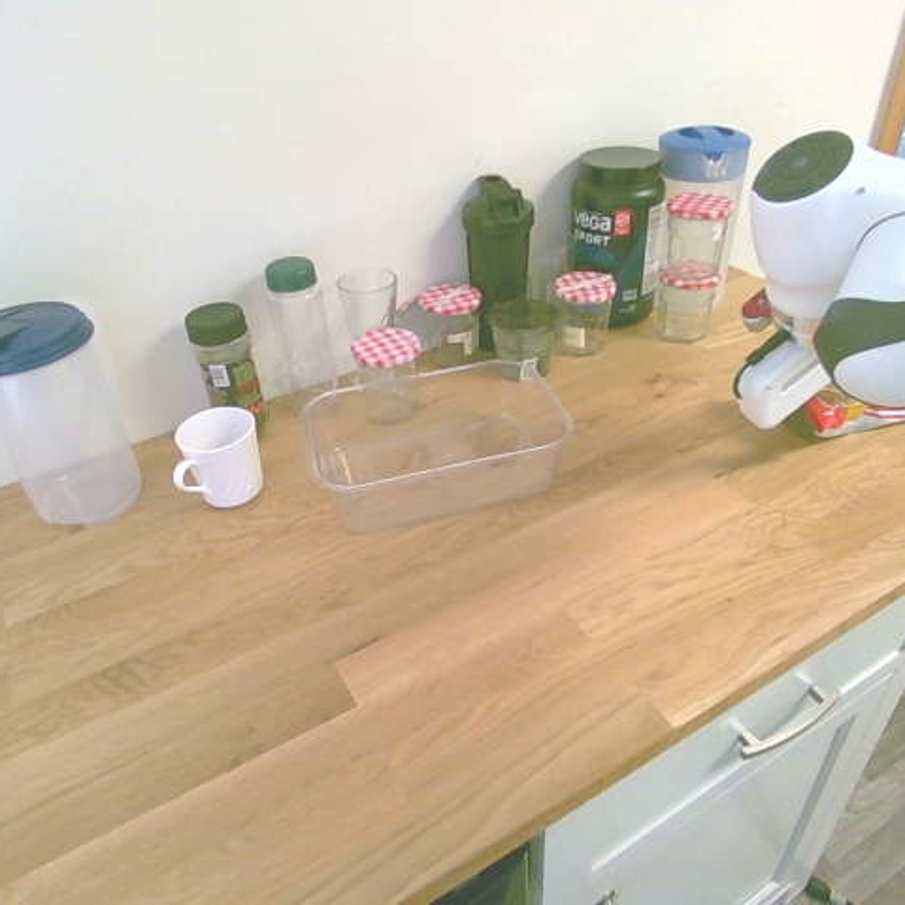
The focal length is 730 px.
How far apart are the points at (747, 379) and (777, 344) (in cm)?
3.9
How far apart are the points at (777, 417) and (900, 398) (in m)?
0.20
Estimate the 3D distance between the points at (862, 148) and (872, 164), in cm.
1.5
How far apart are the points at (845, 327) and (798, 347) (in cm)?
16.7
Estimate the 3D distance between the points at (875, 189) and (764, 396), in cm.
20.8
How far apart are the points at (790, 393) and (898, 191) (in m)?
0.22
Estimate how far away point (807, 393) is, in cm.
69.0
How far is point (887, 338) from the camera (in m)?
0.47
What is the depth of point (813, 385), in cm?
68.6
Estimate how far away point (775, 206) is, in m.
0.53
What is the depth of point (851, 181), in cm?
50.3
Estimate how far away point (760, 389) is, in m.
0.66
